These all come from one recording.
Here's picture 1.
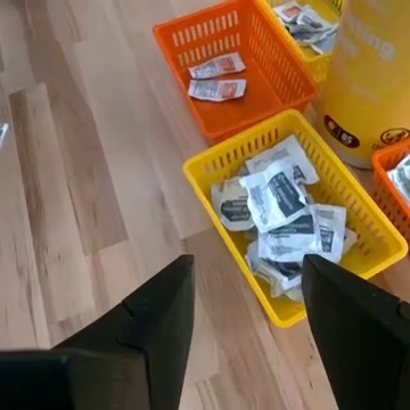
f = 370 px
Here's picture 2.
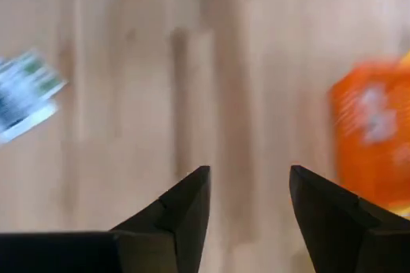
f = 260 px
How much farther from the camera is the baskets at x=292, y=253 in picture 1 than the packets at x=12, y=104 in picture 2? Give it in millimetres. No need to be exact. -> 63 mm
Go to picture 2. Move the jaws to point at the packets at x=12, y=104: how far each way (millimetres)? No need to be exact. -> 199 mm to the left / 0 mm up
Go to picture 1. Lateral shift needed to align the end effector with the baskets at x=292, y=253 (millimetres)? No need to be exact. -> 46 mm to the right
